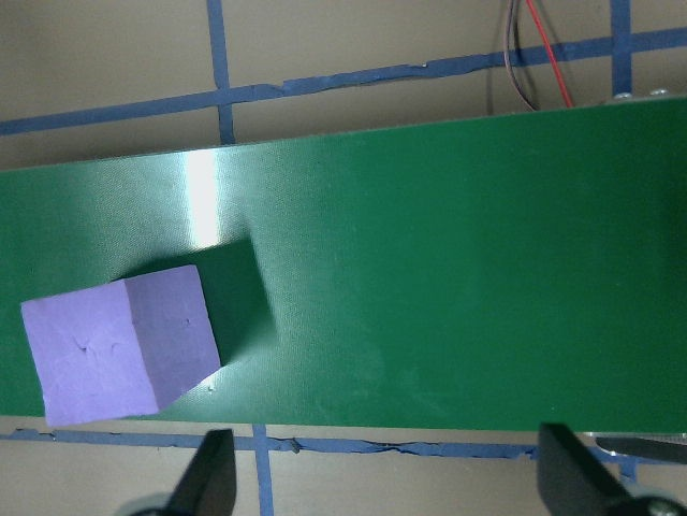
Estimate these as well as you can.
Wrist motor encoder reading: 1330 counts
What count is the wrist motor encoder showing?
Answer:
1330 counts
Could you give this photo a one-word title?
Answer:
Solitary
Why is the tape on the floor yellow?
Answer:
The tape in the photo is actually blue, not yellow.
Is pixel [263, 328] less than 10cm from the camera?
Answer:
No
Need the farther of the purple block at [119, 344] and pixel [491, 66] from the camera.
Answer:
Pixel [491, 66]
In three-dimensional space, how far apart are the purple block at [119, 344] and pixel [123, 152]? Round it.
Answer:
About 18cm
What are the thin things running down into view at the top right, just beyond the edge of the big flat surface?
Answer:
They look like wires, one red and at least one dark.
